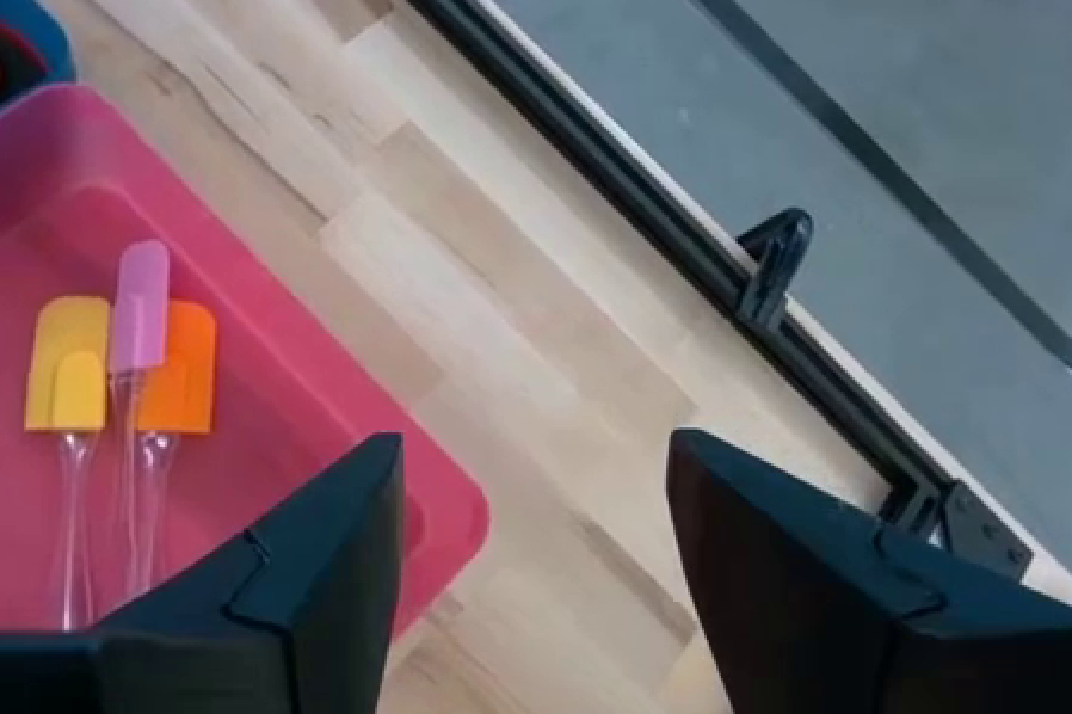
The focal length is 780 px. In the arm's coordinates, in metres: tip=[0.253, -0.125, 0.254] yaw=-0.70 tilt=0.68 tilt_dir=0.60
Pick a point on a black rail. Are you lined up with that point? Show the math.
Black rail: at (674, 225)
Where the gripper would land if lowered straight down: (378, 541)
Gap right in the image ≈ 0.157 m
Gap up in the image ≈ 0.172 m
Image right, in the arm's axes = (cos(yaw), sin(yaw)) = (cos(-0.70), sin(-0.70)) = (0.765, -0.644)
Image up, in the arm's axes = (-sin(yaw), cos(yaw)) = (0.644, 0.765)
Move = gap right * image right + gap up * image up = 0.157 * (0.765, -0.644) + 0.172 * (0.644, 0.765) = (0.231, 0.030) m
New position = tip + move = (0.253, -0.125) + (0.231, 0.030) = (0.484, -0.095) m
Length of the move = sqrt(0.231^2 + 0.030^2) = 0.233 m
Lined up (within 0.02 m)? 0.233 >= 0.02, so no
